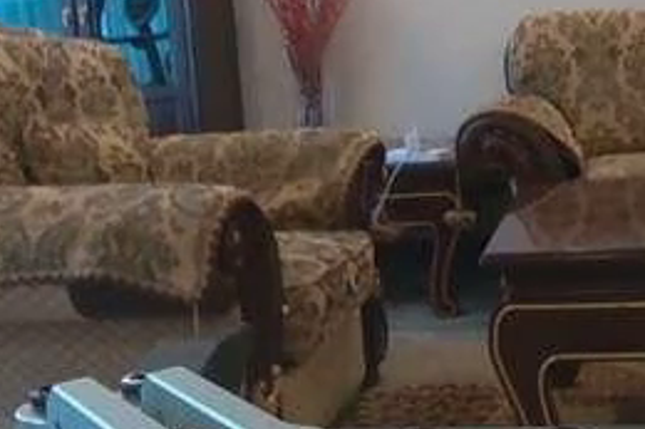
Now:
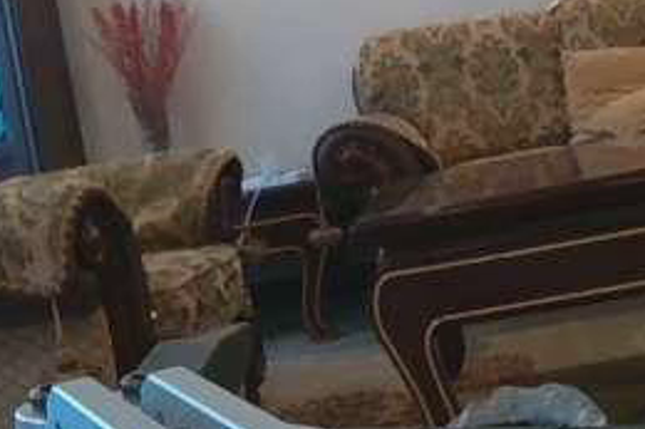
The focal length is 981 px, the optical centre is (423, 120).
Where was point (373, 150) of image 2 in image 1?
[515, 140]
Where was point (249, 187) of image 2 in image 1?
[391, 160]
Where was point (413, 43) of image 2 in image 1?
[569, 27]
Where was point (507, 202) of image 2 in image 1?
[637, 255]
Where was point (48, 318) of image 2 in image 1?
[188, 315]
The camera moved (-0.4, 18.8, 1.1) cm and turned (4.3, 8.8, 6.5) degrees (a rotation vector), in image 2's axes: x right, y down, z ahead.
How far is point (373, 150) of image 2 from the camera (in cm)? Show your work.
In image 1: (515, 140)
Lens distortion: small
Corrected for the turn = (515, 140) rotated by (-4.3, -8.8, -6.5) degrees = (370, 212)
Disparity in y = 212 - 150 = 62 px
Pixels from centre = 212 - 120 = 92 px
Depth = (focal length * move down - pixels from centre * move ahead) / disparity = (981 * 18.8 - 92 * 1.1) / 62 = (18442.8 - 101.2) / 62 = 18341.6 / 62 = 295.8 cm
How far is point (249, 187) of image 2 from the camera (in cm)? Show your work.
In image 1: (391, 160)
Lens distortion: small
Corrected for the turn = (391, 160) rotated by (-4.3, -8.8, -6.5) degrees = (247, 248)
Disparity in y = 248 - 187 = 61 px
Pixels from centre = 248 - 120 = 128 px
Depth = (focal length * move down - pixels from centre * move ahead) / disparity = (981 * 18.8 - 128 * 1.1) / 61 = (18442.8 - 140.8) / 61 = 18302 / 61 = 300.0 cm
